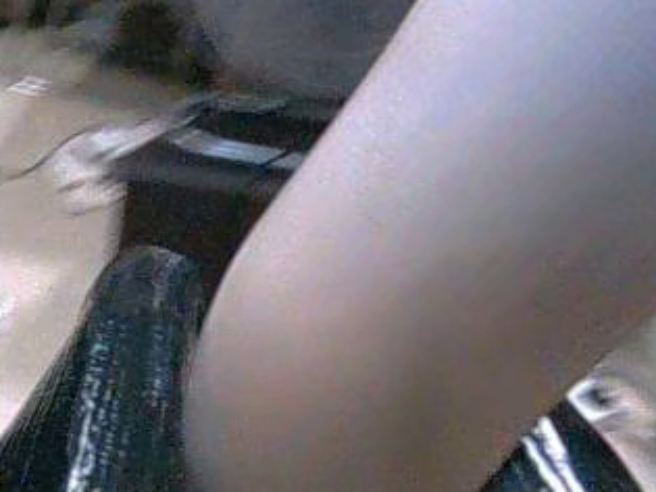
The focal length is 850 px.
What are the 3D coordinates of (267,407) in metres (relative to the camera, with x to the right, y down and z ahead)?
(-0.004, 0.011, 0.060)

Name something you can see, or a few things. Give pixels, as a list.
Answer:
- dustpan handle (515, 197)

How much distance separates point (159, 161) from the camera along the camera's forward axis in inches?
40.54

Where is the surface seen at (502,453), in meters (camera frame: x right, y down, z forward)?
(0.012, 0.014, 0.062)

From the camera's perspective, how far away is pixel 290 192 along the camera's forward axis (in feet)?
0.211

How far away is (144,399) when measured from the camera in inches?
2.35

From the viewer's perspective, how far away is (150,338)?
66mm

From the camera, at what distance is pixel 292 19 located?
3.405 feet

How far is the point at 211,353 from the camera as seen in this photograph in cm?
6.4

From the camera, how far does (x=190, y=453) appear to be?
0.063 meters

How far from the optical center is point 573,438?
2.58 inches

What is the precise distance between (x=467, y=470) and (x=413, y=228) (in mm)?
17
